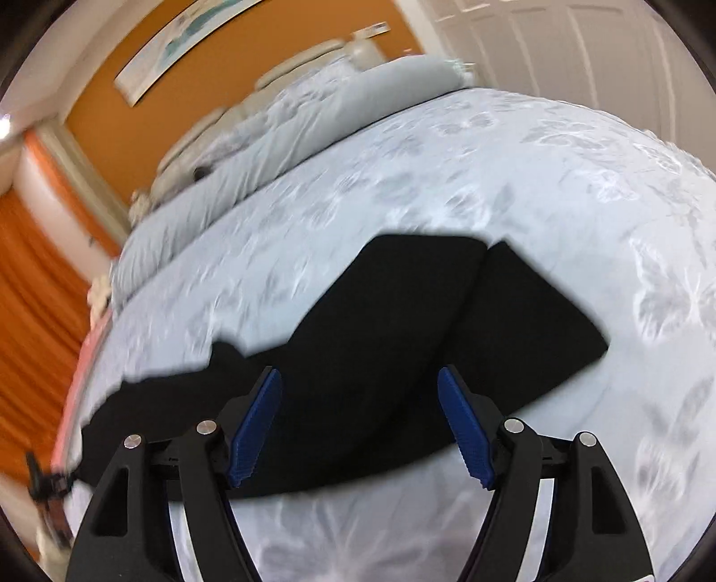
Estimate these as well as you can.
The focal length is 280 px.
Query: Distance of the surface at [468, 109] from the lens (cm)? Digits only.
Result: 45.0
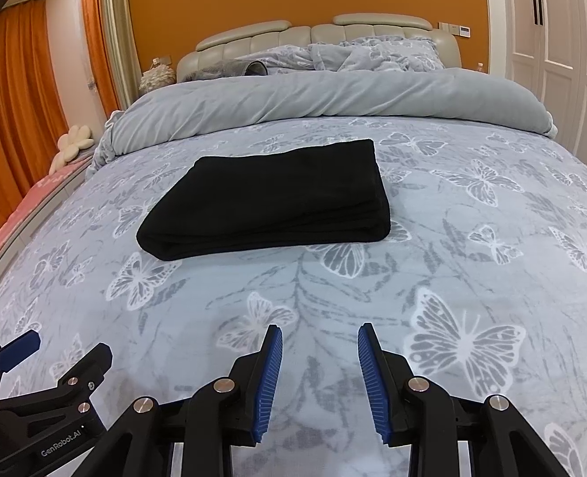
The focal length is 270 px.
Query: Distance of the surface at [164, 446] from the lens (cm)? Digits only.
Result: 6.0
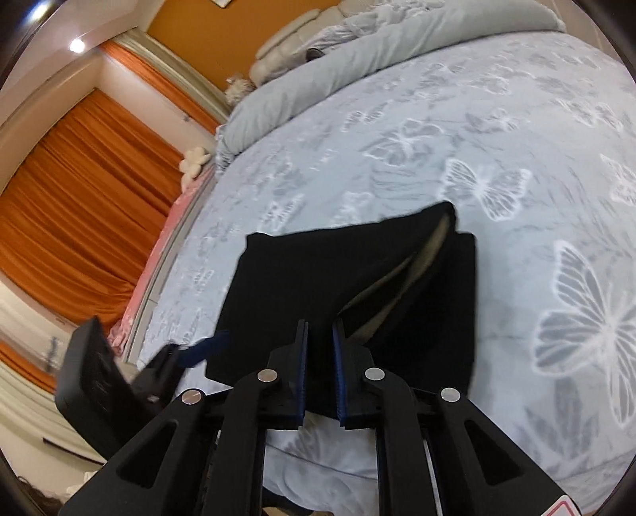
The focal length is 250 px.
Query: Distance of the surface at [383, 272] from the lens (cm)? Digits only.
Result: 13.5
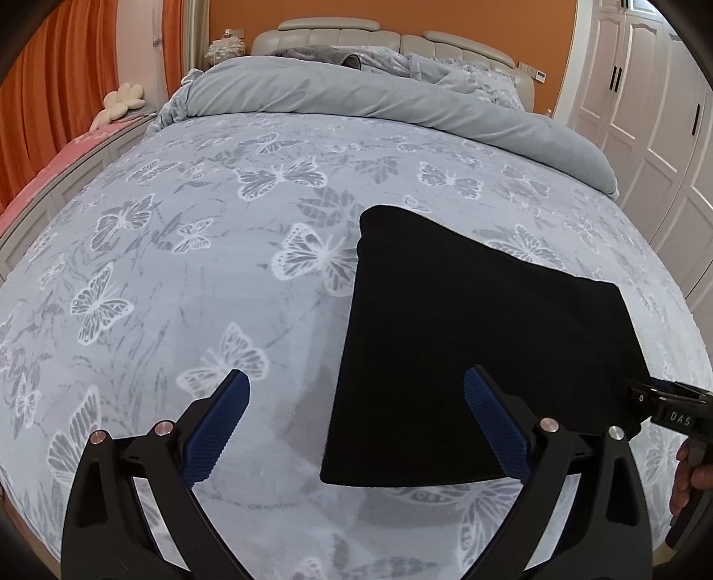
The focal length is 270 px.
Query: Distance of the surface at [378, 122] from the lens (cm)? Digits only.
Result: 68.7
